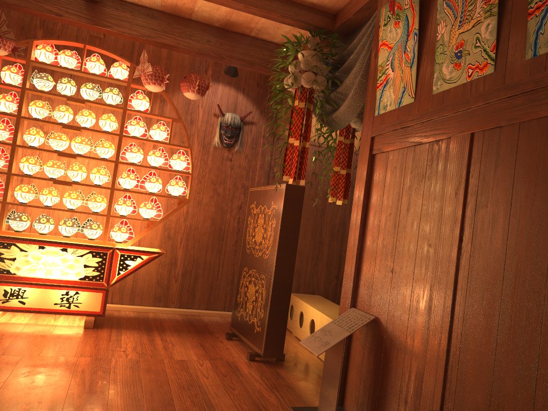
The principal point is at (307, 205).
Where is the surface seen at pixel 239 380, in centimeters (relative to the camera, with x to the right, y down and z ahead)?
(-41, 105, 283)

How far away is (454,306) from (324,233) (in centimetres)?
336

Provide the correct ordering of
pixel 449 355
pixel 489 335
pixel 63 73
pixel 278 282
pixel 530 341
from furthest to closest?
pixel 63 73 → pixel 278 282 → pixel 449 355 → pixel 489 335 → pixel 530 341

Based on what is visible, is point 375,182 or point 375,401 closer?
point 375,401

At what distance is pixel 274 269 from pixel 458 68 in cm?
183

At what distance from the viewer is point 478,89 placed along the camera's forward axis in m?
1.85

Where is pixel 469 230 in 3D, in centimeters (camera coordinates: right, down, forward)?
(62, 10, 182)

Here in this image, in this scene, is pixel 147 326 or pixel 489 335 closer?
pixel 489 335

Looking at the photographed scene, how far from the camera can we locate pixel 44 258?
353 centimetres

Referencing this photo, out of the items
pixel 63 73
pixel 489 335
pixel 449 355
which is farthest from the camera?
pixel 63 73

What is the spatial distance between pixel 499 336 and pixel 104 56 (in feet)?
13.7

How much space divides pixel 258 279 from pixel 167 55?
2482mm

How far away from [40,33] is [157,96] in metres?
1.09

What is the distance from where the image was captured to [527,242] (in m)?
1.55

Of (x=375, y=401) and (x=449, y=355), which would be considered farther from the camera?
(x=375, y=401)

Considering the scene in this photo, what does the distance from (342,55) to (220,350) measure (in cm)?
229

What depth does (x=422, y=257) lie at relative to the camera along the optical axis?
6.81 ft

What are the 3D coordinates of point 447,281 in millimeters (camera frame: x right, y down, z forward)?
(559, 301, 1882)

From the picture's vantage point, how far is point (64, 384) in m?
2.42

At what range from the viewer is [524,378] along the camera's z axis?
149 cm

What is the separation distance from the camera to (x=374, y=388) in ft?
7.48

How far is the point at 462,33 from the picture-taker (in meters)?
1.97

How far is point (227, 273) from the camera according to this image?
479 centimetres
